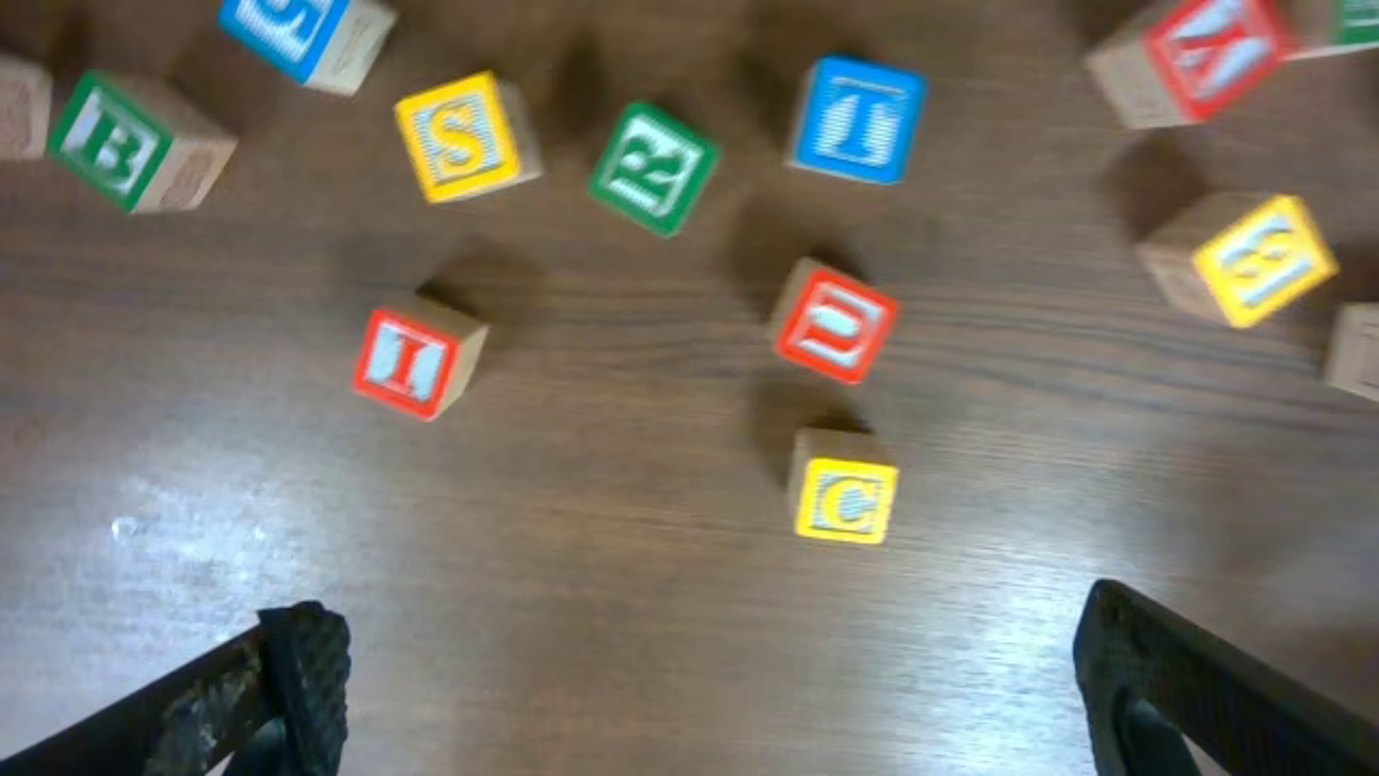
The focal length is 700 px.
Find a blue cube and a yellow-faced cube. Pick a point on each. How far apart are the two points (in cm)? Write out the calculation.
Blue cube: at (865, 98), depth ≈ 20.1 cm
Yellow-faced cube: at (845, 475), depth ≈ 23.7 cm
Offset in the image plane ≈ 11.3 cm
Depth offset = 23.7 - 20.1 = 3.6 cm
Distance = sqrt(offset in the image plane^2 + depth offset^2) = sqrt(11.3^2 + 3.6^2) = 11.9 cm
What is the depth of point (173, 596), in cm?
29.7
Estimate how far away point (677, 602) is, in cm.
28.9
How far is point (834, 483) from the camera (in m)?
0.24
